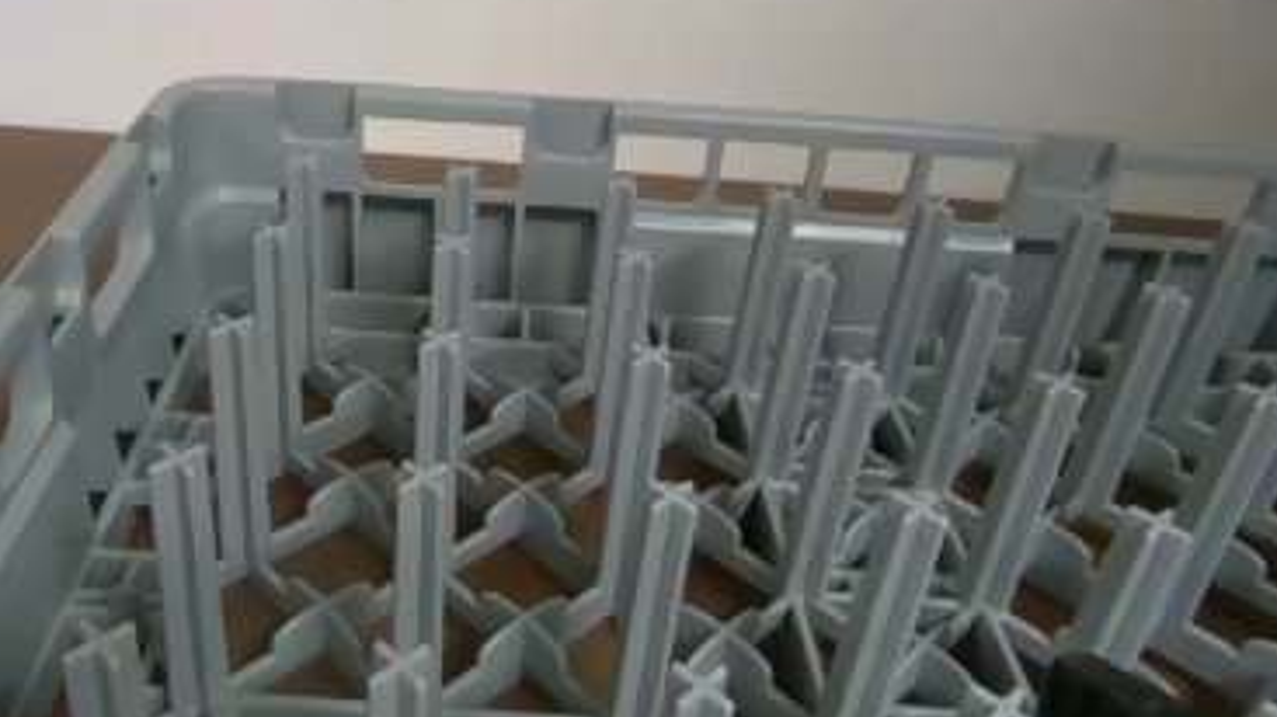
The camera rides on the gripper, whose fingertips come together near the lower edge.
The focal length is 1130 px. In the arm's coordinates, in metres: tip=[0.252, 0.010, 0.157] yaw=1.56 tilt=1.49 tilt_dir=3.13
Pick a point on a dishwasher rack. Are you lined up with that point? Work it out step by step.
Dishwasher rack: pixel (777, 370)
Spot straight below the gripper: below the picture
Gap right in the picture ≈ 0.096 m
Gap up in the picture ≈ 0.238 m
Picture right, in the arm's axes = (cos(yaw), sin(yaw)) = (cos(1.56), sin(1.56)) = (0.011, 1.000)
Picture up, in the arm's axes = (-sin(yaw), cos(yaw)) = (-1.000, 0.011)
Move = gap right × picture right + gap up × picture up = 0.096 × (0.011, 1.000) + 0.238 × (-1.000, 0.011) = (-0.237, 0.099) m
Target = tip + move = (0.252, 0.010) + (-0.237, 0.099) = (0.015, 0.109) m
Distance to move = √((-0.237)² + 0.099²) = 0.257 m
Lined up (within 0.02 m)? 0.257 ≥ 0.02, so no
